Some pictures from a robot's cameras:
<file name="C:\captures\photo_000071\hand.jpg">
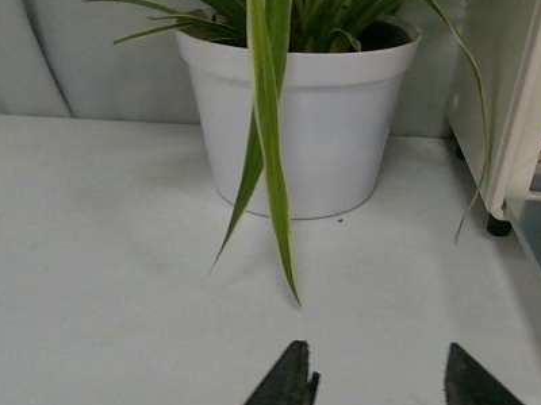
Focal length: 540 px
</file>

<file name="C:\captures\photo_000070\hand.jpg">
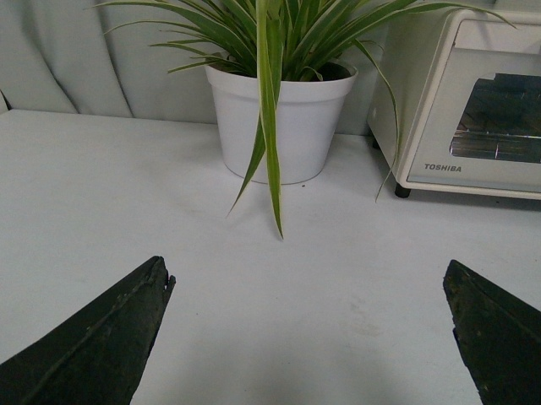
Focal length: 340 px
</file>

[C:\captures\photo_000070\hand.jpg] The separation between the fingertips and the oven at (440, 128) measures 31cm.
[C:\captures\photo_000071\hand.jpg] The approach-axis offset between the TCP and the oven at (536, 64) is 25cm.
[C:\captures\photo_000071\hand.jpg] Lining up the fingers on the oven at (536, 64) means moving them 12cm to the right and 1cm up.
